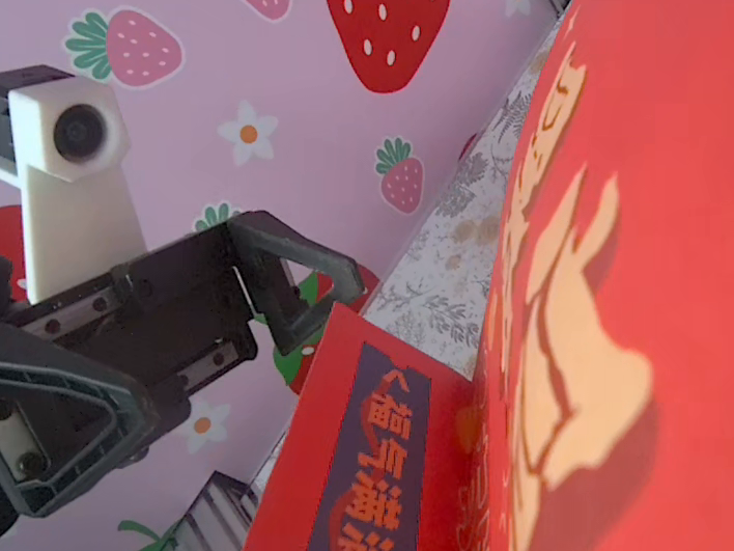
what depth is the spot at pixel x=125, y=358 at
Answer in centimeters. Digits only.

30

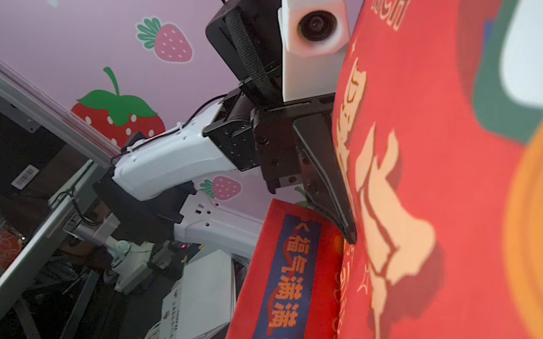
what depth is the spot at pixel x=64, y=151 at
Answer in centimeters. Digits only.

89

